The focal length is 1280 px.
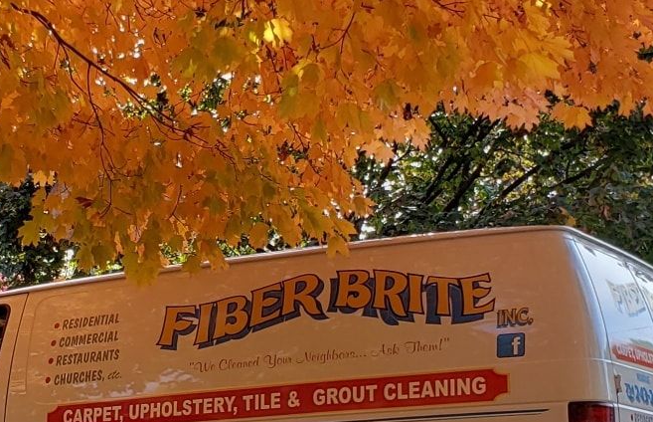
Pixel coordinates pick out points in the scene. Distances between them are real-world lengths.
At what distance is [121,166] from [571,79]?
8.06 ft

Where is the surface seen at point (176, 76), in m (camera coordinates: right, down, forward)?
(-0.81, -0.73, 6.89)

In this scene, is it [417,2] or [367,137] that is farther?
[367,137]

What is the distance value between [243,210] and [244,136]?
576 millimetres

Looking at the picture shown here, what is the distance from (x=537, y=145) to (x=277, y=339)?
7.04 m

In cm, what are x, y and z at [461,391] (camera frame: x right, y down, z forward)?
(68, 92, 662)

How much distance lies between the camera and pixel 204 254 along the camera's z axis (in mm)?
6609

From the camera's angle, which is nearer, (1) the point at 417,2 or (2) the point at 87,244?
(1) the point at 417,2

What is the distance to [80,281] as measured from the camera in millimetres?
7869

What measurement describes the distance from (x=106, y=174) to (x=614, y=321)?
2737mm

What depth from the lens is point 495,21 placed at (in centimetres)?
588

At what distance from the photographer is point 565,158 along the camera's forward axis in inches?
521

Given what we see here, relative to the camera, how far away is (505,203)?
1282 centimetres

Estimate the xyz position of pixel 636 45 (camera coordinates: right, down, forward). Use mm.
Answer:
(1652, -887, 7154)

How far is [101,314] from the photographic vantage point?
776cm

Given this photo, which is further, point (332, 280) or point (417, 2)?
point (332, 280)

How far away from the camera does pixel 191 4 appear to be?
7079mm

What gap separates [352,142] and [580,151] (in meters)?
6.05

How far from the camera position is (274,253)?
744 centimetres

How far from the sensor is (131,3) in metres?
6.90

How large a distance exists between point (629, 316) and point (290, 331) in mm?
1806
